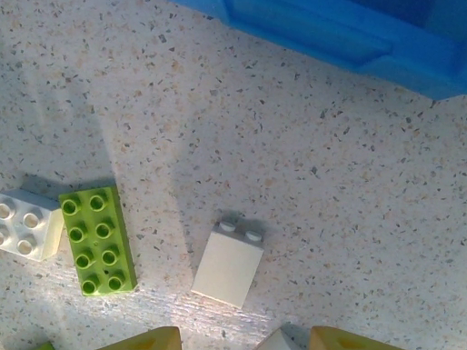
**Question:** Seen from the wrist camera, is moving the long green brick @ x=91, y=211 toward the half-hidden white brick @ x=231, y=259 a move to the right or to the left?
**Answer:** right

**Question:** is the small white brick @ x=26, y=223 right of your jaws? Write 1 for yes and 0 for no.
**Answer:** 0

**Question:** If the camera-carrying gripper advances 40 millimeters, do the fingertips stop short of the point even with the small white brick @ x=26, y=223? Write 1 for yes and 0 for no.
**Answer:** 1

